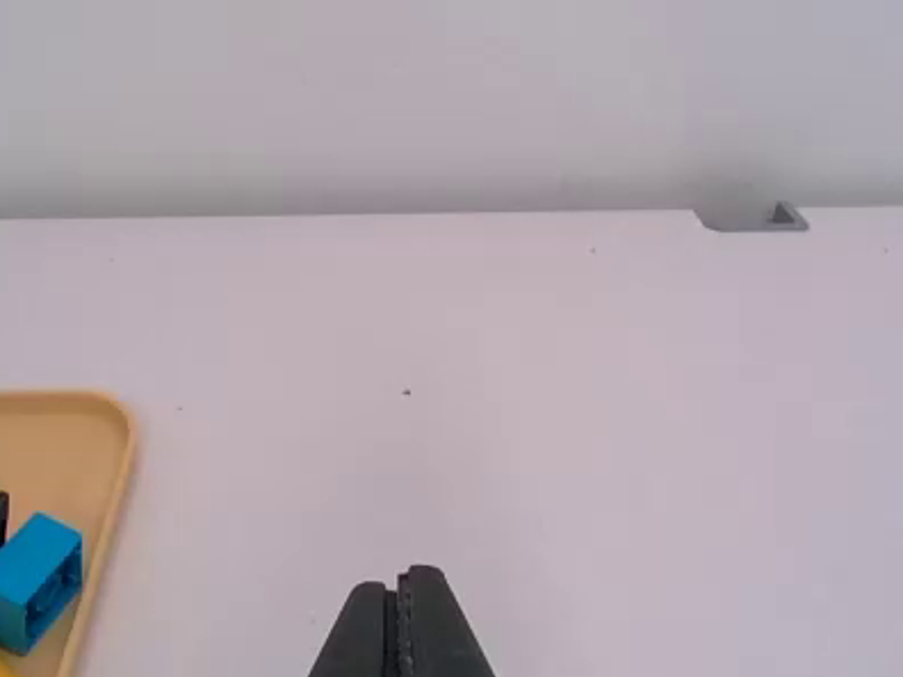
Q1. How far do I shift left or right to line up with the tan tray @ (58, 450)?
A1. Approximately 141mm to the left.

Q2. What's the approach distance from the fingertips to the tan tray @ (58, 450)?
A2. 237mm from the fingertips.

Q3. Figure out the distance from the fingertips to the blue block @ (26, 582).
A3. It's 229mm.

